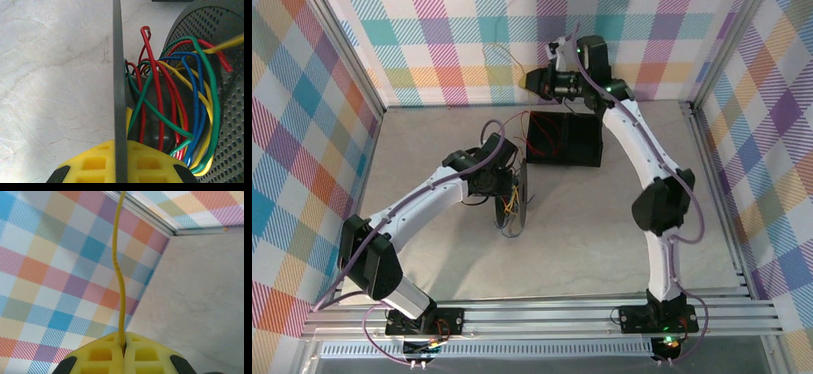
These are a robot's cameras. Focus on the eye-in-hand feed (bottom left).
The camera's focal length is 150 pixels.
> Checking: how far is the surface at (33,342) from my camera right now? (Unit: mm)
roughly 654 mm
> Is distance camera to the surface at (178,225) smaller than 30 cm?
no
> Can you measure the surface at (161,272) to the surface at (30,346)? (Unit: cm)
roughly 66 cm
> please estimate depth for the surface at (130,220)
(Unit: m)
roughly 0.65 m
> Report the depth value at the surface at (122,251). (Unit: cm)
roughly 68 cm
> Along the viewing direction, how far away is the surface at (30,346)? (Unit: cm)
roughly 65 cm
